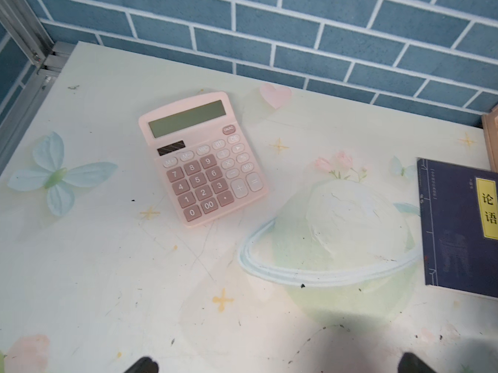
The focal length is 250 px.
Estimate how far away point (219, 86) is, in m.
0.39
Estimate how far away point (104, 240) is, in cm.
28.4
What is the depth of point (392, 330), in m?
0.30
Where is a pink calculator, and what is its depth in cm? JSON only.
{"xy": [208, 167], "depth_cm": 31.1}
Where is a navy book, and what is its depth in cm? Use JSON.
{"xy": [467, 238], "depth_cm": 34.8}
